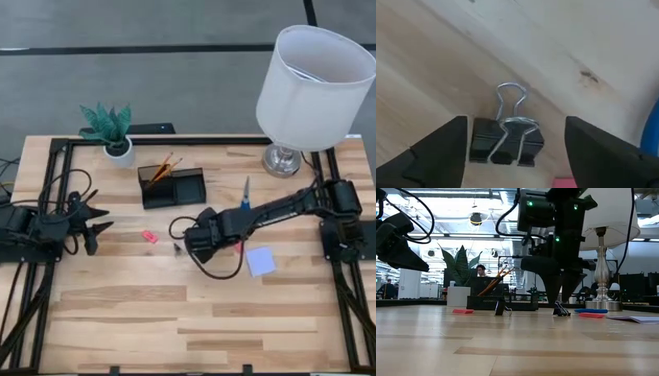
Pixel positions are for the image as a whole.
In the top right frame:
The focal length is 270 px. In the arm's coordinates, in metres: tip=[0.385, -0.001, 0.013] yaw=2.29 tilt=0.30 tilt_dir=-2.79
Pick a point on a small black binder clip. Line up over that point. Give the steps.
Small black binder clip: at (507, 145)
Spot straight below the gripper: (509, 115)
Error right in the image: about -0.001 m
Error up in the image: about -0.012 m
Image right, in the arm's axes = (cos(yaw), sin(yaw)) = (cos(2.29), sin(2.29)) = (-0.659, 0.752)
Image up, in the arm's axes = (-sin(yaw), cos(yaw)) = (-0.752, -0.659)
Move = error right * image right + error up * image up = -0.001 * (-0.659, 0.752) + (-0.012) * (-0.752, -0.659) = (0.010, 0.007) m
New position = tip + move = (0.385, -0.001) + (0.010, 0.007) = (0.395, 0.006) m
Distance to move = sqrt(0.010^2 + 0.007^2) = 0.012 m
Lined up before moving (within 0.02 m)? 0.012 < 0.02, so yes
